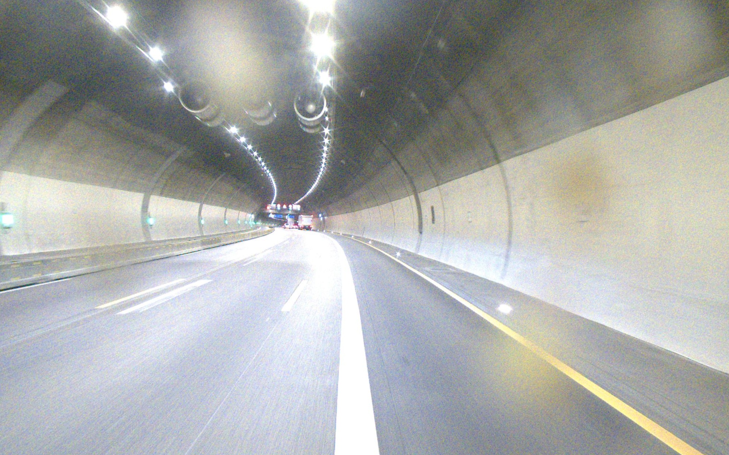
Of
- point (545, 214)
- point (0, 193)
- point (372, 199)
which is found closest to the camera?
point (545, 214)

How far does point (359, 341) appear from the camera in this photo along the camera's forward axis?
27.4ft

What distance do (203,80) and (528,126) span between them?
61.9 feet

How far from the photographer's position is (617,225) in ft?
33.0

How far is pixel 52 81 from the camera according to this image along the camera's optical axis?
22271 mm

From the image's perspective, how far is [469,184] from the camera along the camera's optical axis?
20.8m

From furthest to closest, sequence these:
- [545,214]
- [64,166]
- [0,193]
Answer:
[64,166], [0,193], [545,214]

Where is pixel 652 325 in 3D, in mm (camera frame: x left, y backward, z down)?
(-3835, -8549, 1245)

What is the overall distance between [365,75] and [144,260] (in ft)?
33.7

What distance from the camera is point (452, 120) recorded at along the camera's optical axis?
18.9 metres

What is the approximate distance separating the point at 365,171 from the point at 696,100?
141 ft

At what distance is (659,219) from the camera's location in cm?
878

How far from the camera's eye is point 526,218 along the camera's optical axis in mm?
15071

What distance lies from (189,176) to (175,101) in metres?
19.0

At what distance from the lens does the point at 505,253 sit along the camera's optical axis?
1690 centimetres

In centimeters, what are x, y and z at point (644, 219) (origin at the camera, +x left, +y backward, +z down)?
(-403, -920, -10)

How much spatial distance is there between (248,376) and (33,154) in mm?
22500

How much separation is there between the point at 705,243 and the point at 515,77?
5.83 m

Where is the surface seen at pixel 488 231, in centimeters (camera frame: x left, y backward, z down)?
(-367, -1902, 10)

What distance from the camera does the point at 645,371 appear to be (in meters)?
6.42

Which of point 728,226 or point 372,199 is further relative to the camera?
point 372,199

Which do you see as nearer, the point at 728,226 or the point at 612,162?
the point at 728,226

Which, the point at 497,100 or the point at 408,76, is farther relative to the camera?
the point at 408,76
